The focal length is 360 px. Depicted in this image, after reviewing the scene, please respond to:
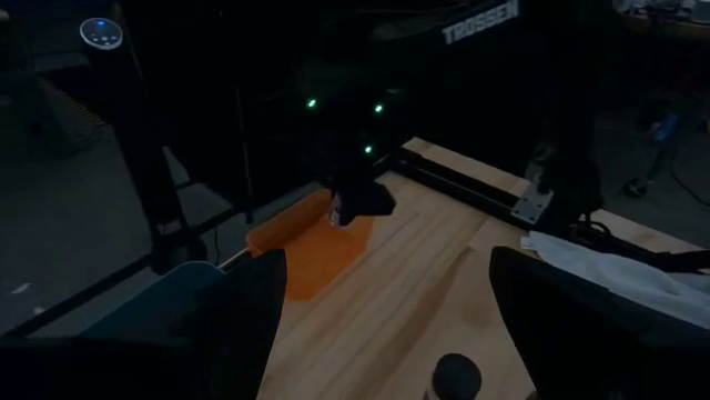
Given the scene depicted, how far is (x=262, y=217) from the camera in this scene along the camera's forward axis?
2025mm

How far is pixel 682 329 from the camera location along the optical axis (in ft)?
0.20

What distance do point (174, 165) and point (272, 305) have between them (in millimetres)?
2637

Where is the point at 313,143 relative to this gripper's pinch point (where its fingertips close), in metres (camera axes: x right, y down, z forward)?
(-0.066, -0.095, 0.346)

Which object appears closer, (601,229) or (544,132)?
(601,229)

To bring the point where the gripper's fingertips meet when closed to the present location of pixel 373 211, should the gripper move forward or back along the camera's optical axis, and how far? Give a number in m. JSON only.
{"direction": "forward", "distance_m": 0.356}

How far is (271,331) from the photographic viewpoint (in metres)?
0.09

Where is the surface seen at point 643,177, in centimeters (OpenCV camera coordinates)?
(182.4, -16.7, 226.1)

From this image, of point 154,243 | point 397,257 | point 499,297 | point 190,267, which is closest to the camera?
point 499,297

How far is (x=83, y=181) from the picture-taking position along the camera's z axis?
2.25 metres

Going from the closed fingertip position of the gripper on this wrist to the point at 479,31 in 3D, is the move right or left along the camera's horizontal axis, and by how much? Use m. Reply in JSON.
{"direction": "right", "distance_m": 0.131}

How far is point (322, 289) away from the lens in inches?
22.12

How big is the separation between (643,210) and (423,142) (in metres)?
1.90

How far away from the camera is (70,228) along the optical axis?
1.92 m

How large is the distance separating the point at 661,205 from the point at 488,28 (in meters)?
2.44

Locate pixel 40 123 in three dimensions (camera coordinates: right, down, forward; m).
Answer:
(-2.145, -0.538, 2.402)

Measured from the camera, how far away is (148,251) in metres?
1.82

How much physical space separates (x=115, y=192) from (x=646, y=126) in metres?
3.38

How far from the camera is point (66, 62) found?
135.25 inches

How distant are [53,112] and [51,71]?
1429 millimetres

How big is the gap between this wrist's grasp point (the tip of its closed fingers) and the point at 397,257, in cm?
52.8

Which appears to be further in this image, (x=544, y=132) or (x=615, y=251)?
(x=544, y=132)

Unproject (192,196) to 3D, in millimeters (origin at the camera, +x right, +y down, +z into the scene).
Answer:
(-999, -45, 2164)

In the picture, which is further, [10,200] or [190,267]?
[10,200]

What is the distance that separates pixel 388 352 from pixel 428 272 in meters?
0.17

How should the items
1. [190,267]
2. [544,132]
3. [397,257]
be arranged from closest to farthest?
[190,267], [397,257], [544,132]

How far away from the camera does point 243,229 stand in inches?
77.41
